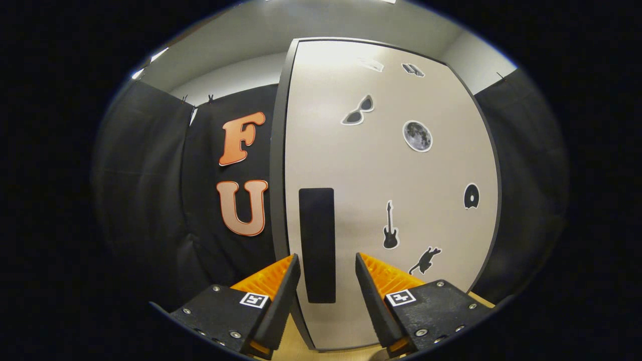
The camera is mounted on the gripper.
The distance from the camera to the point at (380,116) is 18.3cm.
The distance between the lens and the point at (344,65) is 18.8cm.
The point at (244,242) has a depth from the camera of 69.6cm.
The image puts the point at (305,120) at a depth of 18.7cm.
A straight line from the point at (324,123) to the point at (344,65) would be 13.5cm long.
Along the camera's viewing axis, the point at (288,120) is 18.5cm out.
